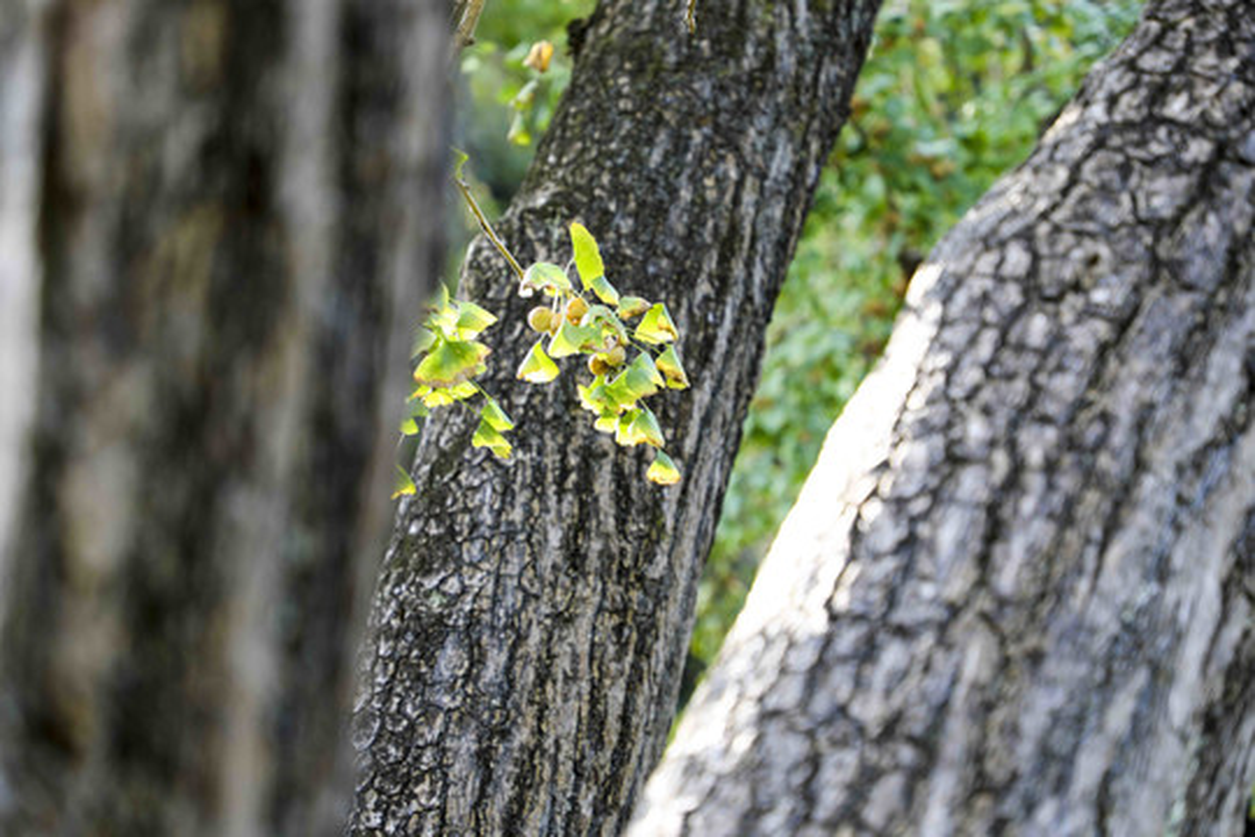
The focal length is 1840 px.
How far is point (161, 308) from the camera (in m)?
0.786
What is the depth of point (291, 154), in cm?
79.7
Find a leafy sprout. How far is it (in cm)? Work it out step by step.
Position in the image: (558, 338)
Endpoints: (417, 338), (679, 361)
Apparent size = √((679 − 417)² + (361 − 338)²) = 263 px
True size ≈ 19.0 cm
Depth = focal length × true size / apparent size = 1840 × 19.0 / 263 = 132.9 cm
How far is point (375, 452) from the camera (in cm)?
83.4
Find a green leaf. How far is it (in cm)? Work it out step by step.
Position in the image: (452, 363)
Endpoints: (414, 380), (486, 347)
Apparent size = √((486 − 414)² + (380 − 347)²) = 79 px
True size ≈ 5.6 cm
Depth = focal length × true size / apparent size = 1840 × 5.6 / 79 = 130.4 cm
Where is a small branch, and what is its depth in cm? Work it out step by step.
Position in the image: (486, 224)
Endpoints: (454, 175), (521, 280)
Apparent size = √((521 − 454)² + (280 − 175)²) = 125 px
True size ≈ 9.3 cm
Depth = focal length × true size / apparent size = 1840 × 9.3 / 125 = 136.9 cm
